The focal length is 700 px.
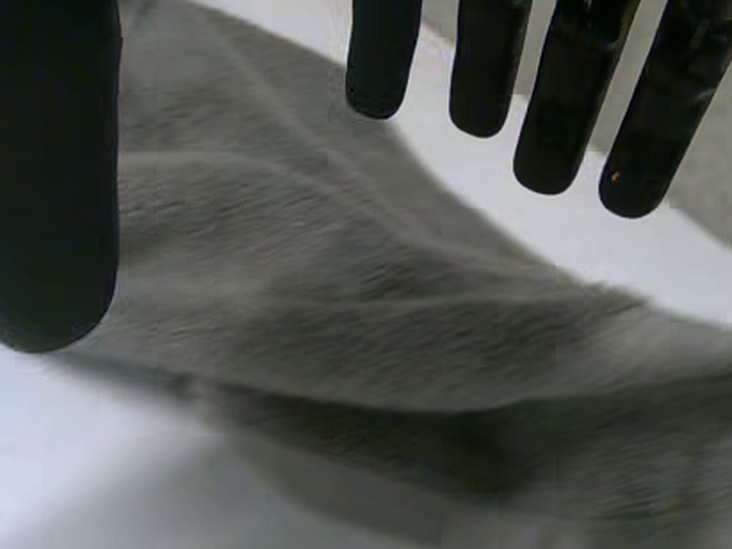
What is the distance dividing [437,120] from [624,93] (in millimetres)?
231

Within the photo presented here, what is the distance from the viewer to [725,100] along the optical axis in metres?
0.609

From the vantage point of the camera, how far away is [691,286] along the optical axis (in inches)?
20.62

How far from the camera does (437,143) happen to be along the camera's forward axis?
50.4cm

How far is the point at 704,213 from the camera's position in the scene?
640mm

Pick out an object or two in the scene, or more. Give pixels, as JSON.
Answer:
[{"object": "towel", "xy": [403, 350]}]

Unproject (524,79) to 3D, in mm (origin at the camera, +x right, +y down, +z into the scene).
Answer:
(162, -198, 715)

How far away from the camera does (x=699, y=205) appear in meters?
0.641

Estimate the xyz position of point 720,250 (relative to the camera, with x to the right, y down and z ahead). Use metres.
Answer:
(0.316, -0.021, 0.617)

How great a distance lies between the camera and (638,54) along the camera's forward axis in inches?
25.39

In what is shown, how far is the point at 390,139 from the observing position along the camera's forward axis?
1.540 ft

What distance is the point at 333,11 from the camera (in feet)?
2.172
